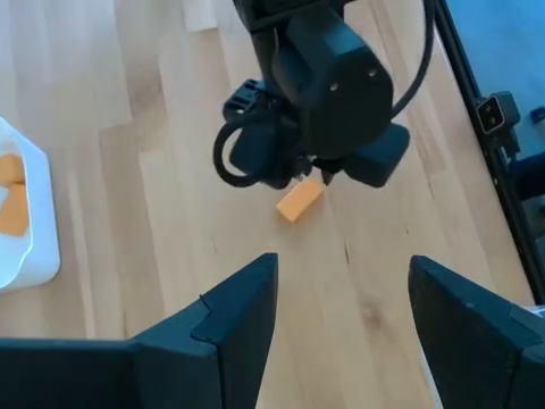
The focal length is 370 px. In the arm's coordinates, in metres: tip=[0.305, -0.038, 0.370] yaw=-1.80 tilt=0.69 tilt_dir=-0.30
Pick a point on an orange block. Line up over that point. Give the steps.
Orange block: at (305, 192)
Spot straight below the gripper: (303, 323)
Gap right in the picture: about 0.000 m
Gap up in the picture: about 0.170 m
Picture right, in the arm's axes = (cos(yaw), sin(yaw)) = (cos(-1.80), sin(-1.80)) = (-0.227, -0.974)
Picture up, in the arm's axes = (-sin(yaw), cos(yaw)) = (0.974, -0.227)
Move = gap right * picture right + gap up * picture up = 0.000 * (-0.227, -0.974) + 0.170 * (0.974, -0.227) = (0.166, -0.039) m
Target = tip + move = (0.305, -0.038) + (0.166, -0.039) = (0.471, -0.077) m
Length of the move = sqrt(0.166^2 + (-0.039)^2) = 0.171 m
Lined up before moving (within 0.02 m)? 0.171 >= 0.02, so no
